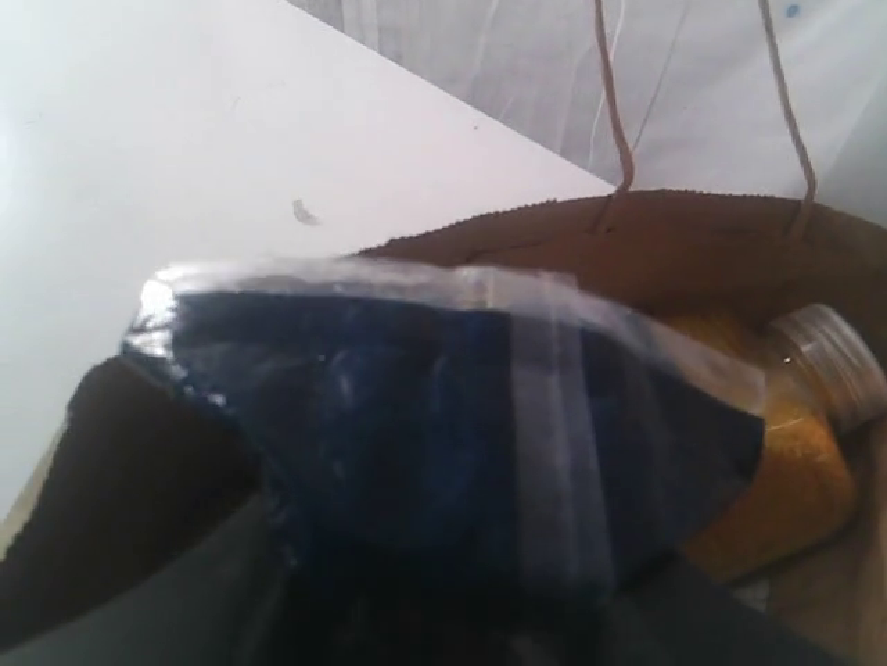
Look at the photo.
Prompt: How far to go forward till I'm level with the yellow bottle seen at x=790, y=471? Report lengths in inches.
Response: That'd be 2.2 in.

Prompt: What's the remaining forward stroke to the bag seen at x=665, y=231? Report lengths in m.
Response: About 0.117 m, forward only.

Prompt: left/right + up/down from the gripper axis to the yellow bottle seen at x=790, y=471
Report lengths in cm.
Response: You'd move 9.6 cm to the right and 3.6 cm down.

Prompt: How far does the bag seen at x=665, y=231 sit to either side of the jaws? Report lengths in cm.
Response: Just about 7.6 cm to the right.

